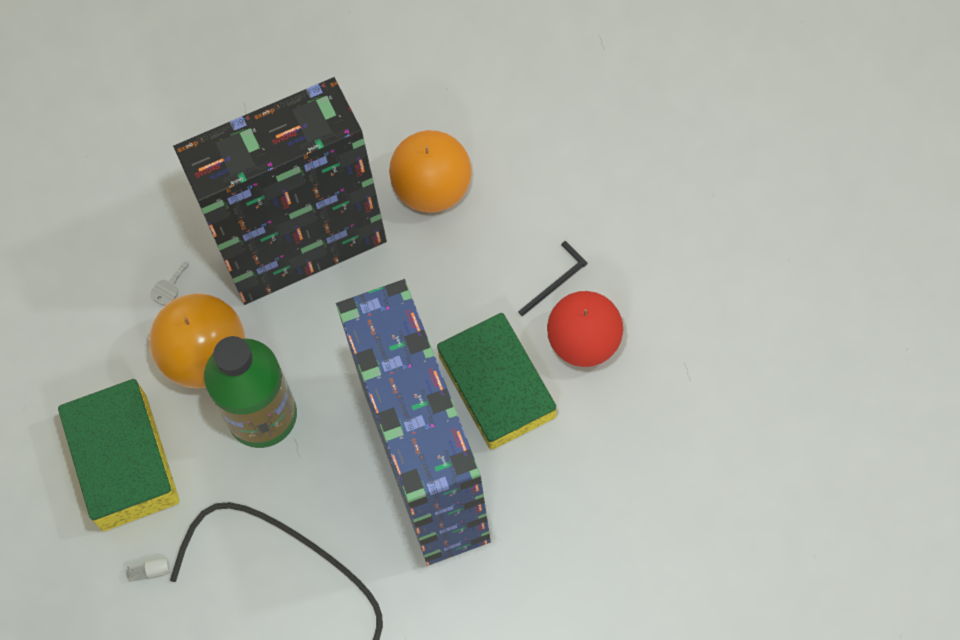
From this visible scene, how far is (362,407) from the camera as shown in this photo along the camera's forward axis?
4.751ft

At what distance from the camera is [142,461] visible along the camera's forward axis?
1.40 m

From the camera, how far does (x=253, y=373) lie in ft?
4.37

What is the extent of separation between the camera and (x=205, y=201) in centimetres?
130.8

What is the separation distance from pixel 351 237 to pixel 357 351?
234 millimetres

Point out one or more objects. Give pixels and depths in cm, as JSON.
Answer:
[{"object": "sponge", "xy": [118, 455], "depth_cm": 139.8}, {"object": "plug", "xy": [149, 568], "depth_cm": 138.4}]

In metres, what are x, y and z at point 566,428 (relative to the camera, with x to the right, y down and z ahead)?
(0.076, 0.095, 1.431)

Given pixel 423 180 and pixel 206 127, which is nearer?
pixel 423 180

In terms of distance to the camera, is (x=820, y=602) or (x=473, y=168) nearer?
(x=820, y=602)

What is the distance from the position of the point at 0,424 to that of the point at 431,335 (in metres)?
0.39

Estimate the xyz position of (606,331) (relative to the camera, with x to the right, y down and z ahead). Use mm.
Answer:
(109, 10, 1406)

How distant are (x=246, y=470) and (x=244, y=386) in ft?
0.41

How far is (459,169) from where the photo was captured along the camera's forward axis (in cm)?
147.3

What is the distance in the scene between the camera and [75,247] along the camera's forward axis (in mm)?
1525

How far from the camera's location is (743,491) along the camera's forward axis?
4.598 feet

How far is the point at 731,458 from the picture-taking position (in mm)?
1414

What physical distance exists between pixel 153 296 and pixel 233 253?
0.14 metres

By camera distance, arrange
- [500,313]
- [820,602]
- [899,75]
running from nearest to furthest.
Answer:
[820,602], [500,313], [899,75]
